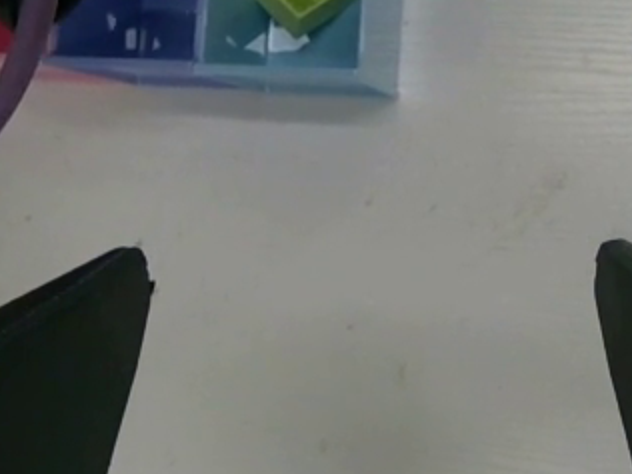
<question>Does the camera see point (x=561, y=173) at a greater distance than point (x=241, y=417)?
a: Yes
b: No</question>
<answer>b</answer>
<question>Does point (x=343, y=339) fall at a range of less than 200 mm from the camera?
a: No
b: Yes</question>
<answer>a</answer>
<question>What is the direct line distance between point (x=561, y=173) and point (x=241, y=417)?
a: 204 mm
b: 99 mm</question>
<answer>a</answer>
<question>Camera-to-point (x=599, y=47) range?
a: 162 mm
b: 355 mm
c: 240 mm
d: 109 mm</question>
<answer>b</answer>
